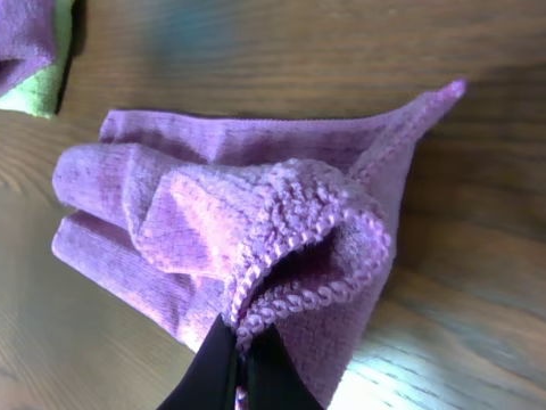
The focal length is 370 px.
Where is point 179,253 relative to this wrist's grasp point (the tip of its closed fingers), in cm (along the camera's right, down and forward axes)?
(-3.6, -1.1, 7.9)

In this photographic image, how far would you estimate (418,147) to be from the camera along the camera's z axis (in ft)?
0.501

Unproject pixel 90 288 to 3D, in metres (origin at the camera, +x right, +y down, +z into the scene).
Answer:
(-0.145, 0.067, 0.281)

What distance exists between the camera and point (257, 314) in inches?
3.14

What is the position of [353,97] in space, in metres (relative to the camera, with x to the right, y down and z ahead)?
(0.036, -0.048, 0.170)

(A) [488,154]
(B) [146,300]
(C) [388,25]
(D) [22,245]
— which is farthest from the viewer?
(D) [22,245]

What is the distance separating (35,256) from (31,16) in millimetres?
219

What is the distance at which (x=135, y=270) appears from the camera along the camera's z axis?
0.219 meters

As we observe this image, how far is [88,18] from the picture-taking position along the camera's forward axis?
1.040 feet

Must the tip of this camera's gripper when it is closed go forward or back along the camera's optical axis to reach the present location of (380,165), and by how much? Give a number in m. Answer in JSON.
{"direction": "forward", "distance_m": 0.022}

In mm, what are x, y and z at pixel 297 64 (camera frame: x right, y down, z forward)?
(12, -71, 188)

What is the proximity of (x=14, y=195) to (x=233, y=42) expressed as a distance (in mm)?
328

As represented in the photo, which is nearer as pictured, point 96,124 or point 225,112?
point 225,112

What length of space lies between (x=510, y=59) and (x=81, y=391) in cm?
34.0

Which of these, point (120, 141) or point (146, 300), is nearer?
point (146, 300)

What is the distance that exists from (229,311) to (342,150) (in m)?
0.103

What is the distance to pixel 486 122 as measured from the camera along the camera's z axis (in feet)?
0.460

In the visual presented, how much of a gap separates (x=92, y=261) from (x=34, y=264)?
15.2cm

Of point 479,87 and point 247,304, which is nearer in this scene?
point 247,304

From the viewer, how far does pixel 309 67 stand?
7.22 inches

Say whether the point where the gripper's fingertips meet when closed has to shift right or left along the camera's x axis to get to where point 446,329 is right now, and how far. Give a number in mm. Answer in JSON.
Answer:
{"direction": "right", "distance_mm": 73}

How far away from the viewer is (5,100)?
0.351m

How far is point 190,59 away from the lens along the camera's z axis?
0.234 metres

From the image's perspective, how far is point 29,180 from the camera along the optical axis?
0.364 metres

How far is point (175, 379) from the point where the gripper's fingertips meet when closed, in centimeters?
15.3

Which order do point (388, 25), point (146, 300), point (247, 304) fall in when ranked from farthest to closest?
point (146, 300)
point (388, 25)
point (247, 304)

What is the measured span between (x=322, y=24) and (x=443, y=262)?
4.81 inches
